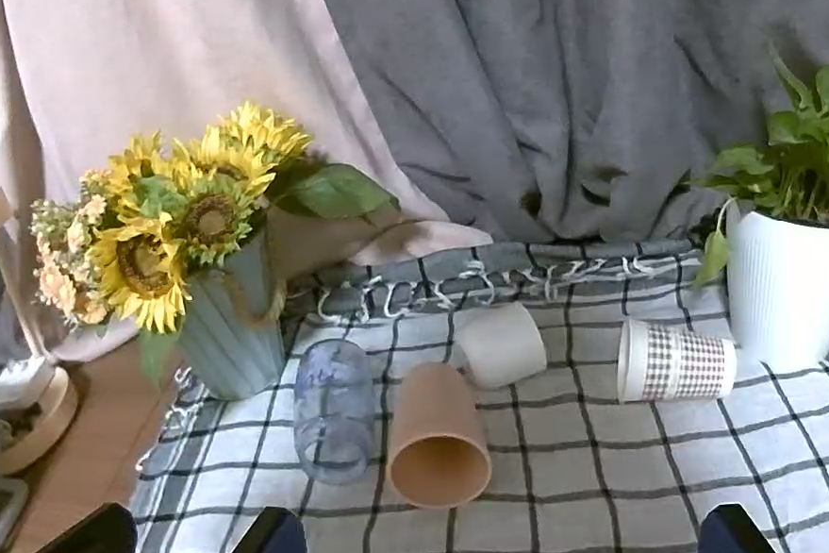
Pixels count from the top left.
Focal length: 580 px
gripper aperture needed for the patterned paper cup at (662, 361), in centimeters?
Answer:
approximately 5.7 centimeters
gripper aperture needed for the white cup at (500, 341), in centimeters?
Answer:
approximately 6.8 centimeters
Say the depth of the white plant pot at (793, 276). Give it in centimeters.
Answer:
approximately 43.1 centimeters
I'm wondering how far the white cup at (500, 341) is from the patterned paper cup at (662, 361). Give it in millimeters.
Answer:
approximately 137 millimeters
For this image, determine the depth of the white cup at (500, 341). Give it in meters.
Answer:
approximately 0.493 meters
